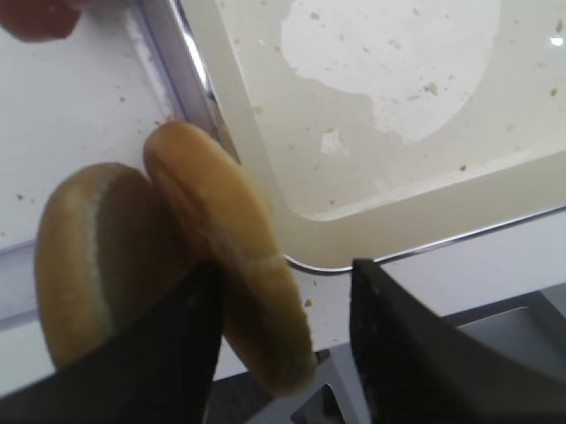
the spot at pixel [192, 40] distance from the tray near [460, 225] = 12 centimeters
the tray near [460, 225] distance from lens = 16 centimeters
the spot at pixel [362, 213] camera depth = 18 centimeters
estimated 3D distance, the spot at pixel [362, 213] to the spot at pixel [87, 126] = 11 centimeters
farther from viewpoint the spot at pixel [156, 174] vs the spot at pixel [118, 342] = the spot at pixel [156, 174]
